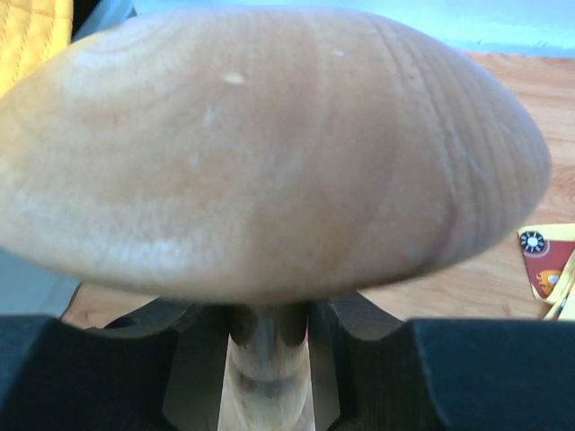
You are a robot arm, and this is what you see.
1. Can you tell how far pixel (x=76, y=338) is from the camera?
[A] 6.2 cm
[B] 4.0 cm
B
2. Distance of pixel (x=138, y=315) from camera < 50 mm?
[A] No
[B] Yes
A
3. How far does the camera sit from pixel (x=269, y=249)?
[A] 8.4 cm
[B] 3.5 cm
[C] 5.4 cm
C
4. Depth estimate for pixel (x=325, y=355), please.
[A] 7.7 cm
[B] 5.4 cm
A
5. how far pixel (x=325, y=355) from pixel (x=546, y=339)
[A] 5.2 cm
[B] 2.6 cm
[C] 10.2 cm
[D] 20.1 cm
A
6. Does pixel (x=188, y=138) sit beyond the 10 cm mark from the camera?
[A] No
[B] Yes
A
